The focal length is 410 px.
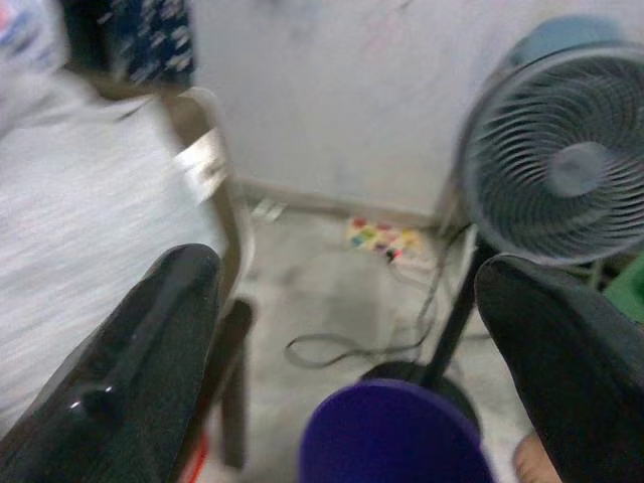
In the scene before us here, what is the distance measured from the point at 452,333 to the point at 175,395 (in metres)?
0.78

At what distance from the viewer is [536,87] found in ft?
1.50

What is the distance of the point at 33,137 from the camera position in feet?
0.73

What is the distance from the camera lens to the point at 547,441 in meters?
0.08

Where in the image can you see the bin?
(393, 439)

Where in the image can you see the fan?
(558,166)

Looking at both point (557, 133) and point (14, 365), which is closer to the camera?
point (14, 365)

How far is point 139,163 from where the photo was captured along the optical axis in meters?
0.24

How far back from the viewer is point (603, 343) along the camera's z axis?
0.06m

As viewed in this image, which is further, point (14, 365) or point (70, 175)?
point (70, 175)

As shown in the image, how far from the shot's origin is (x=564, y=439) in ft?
0.24

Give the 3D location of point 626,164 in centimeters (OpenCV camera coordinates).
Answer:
(35.5, -9.0, 47.5)

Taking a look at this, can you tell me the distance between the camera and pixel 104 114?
0.28 meters

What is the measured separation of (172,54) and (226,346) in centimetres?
89.6

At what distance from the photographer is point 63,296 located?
0.607 feet

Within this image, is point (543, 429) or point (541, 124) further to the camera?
point (541, 124)

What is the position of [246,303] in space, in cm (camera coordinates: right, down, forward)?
(-11.2, 8.9, 58.0)

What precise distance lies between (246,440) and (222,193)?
567 millimetres

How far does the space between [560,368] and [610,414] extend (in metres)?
0.01
